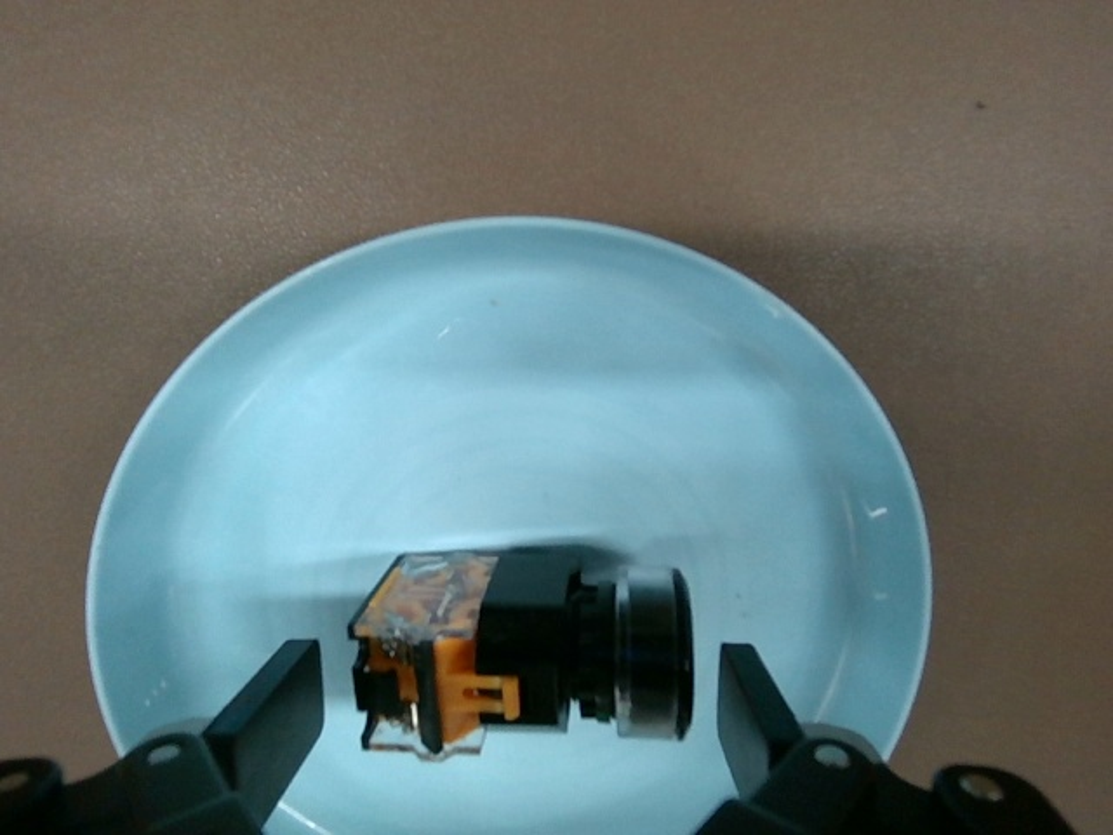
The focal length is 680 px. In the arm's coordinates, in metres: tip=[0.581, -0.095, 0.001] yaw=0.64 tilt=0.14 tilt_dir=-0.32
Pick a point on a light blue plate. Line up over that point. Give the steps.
Light blue plate: pixel (512, 381)
Where the gripper would land: (519, 660)
Gap right in the image ≈ 0.000 m
Gap up in the image ≈ 0.074 m
Image right, in the arm's axes = (cos(yaw), sin(yaw)) = (cos(0.64), sin(0.64)) = (0.802, 0.597)
Image up, in the arm's axes = (-sin(yaw), cos(yaw)) = (-0.597, 0.802)
Move = gap right × image right + gap up × image up = 0.000 × (0.802, 0.597) + 0.074 × (-0.597, 0.802) = (-0.044, 0.059) m
Goal = tip + move = (0.581, -0.095) + (-0.044, 0.059) = (0.537, -0.036) m
Length of the move = √((-0.044)² + 0.059²) = 0.074 m
Lined up before the move (within 0.02 m)? 0.074 ≥ 0.02, so no
